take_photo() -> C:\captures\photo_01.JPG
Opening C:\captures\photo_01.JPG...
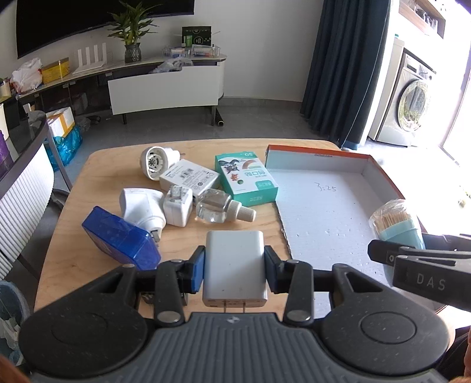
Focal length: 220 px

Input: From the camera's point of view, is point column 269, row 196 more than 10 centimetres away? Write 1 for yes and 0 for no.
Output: 1
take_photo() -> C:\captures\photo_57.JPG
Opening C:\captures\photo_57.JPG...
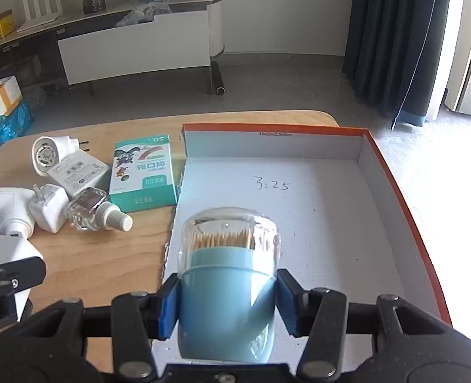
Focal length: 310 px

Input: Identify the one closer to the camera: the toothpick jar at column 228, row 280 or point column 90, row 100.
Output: toothpick jar at column 228, row 280
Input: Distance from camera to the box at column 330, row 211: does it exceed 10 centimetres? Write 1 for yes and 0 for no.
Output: 1
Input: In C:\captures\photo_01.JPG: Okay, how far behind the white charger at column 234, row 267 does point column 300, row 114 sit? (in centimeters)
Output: 152.8
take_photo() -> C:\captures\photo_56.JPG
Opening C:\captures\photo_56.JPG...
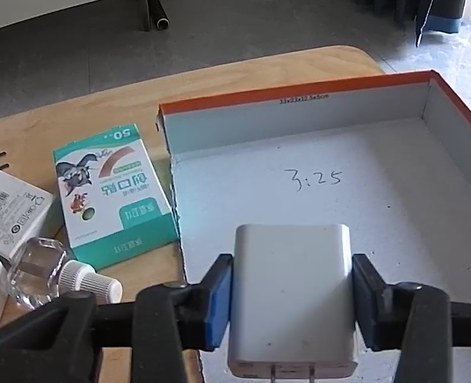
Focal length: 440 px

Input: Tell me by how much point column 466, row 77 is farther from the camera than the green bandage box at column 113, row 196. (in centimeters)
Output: 79.9
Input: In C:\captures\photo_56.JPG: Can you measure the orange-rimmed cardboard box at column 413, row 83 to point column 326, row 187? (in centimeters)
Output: 12.3
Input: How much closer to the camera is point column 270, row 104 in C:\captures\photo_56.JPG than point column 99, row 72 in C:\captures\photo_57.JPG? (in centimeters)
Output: 80.3
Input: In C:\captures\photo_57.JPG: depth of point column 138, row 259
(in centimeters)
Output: 28.2
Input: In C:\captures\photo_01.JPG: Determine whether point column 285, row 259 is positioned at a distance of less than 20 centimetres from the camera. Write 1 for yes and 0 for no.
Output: 0
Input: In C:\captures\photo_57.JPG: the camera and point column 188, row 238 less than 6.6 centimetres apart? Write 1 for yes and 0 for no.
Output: 0
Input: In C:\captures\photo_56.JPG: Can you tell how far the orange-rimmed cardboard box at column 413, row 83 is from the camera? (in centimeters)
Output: 34.7
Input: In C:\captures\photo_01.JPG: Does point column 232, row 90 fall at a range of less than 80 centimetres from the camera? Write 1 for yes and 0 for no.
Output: 0
